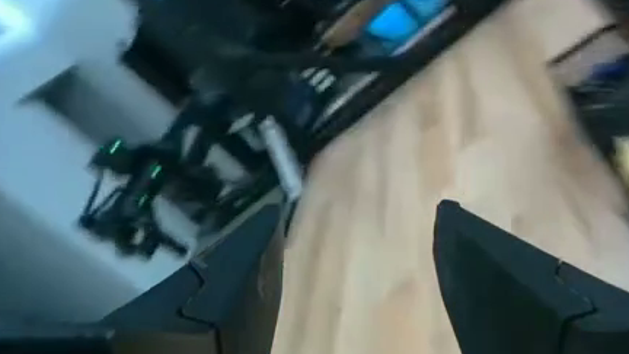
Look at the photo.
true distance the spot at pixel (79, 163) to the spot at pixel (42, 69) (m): 1.0
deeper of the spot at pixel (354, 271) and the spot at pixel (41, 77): spot at pixel (41, 77)
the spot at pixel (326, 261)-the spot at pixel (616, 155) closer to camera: spot at pixel (616, 155)
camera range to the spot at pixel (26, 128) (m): 4.1
